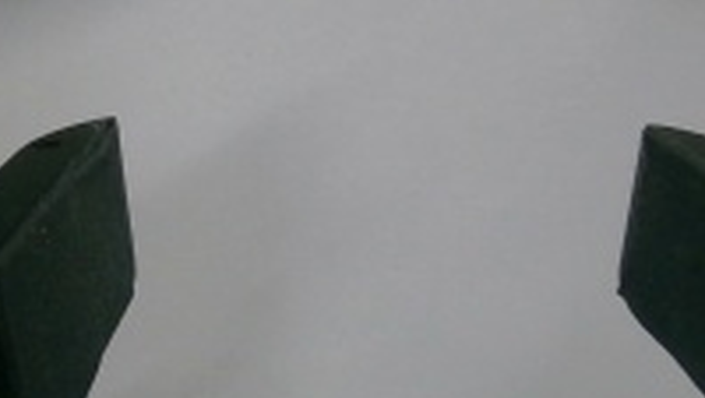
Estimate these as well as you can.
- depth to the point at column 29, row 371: 3 inches
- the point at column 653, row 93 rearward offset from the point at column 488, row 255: 2 inches
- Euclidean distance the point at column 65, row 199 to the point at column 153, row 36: 5 inches
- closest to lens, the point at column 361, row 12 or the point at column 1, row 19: the point at column 1, row 19
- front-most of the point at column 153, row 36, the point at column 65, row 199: the point at column 65, row 199
